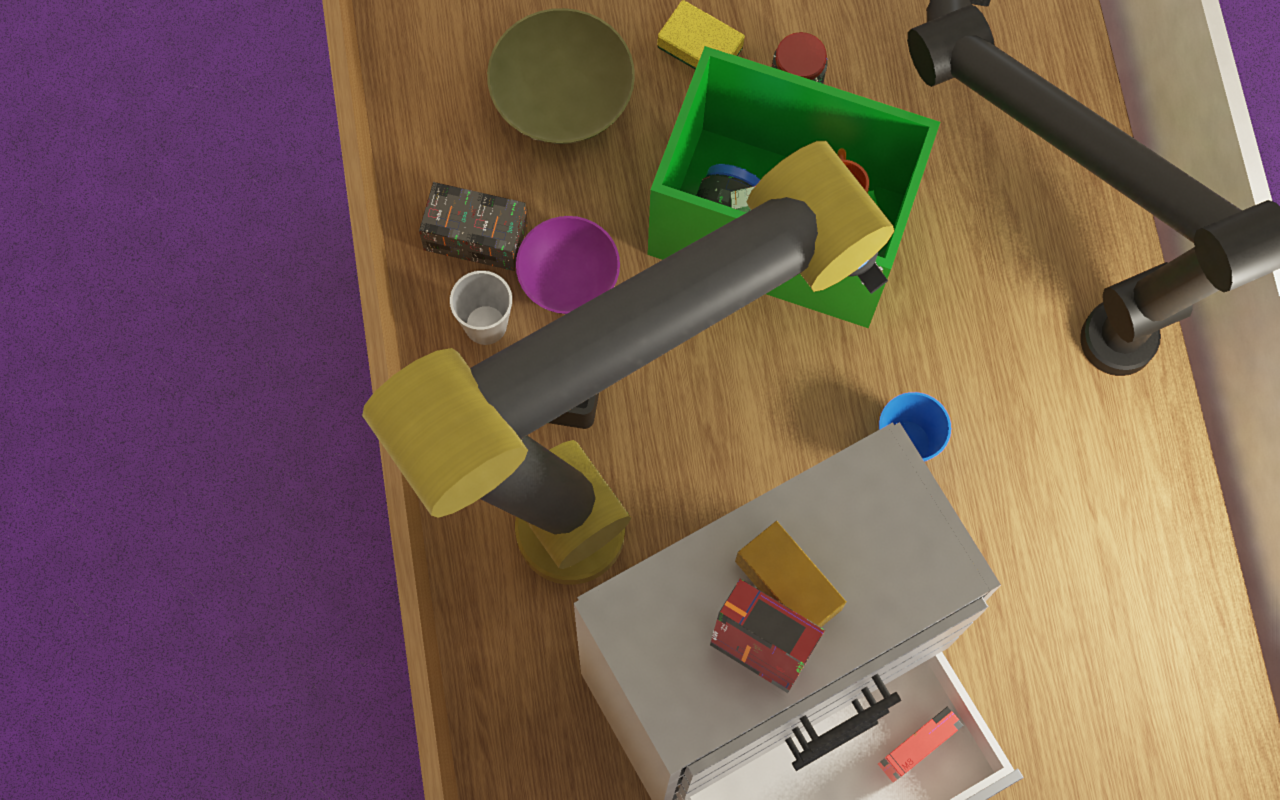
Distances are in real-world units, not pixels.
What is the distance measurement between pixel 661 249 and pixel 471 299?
9.85 inches

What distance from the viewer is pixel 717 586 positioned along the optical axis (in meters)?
1.998

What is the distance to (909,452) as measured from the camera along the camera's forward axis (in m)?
2.039

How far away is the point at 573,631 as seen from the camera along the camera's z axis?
2450 mm

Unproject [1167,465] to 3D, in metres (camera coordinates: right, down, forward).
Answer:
(0.664, 0.082, 2.519)

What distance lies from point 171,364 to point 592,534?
4.679 feet

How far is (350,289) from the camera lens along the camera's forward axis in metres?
3.517

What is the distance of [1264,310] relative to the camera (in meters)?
2.351

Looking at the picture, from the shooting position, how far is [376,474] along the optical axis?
3423 millimetres

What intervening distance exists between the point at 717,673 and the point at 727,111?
868 mm

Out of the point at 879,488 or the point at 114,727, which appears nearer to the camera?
the point at 879,488

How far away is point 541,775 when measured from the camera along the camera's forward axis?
2.401 meters

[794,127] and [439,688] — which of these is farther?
[794,127]

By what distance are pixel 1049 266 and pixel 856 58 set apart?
38.0cm

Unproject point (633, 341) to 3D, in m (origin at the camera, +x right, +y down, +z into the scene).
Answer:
(-0.006, -0.054, 1.853)

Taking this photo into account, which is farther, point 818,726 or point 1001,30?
point 1001,30

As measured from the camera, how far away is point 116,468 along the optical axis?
3420 mm
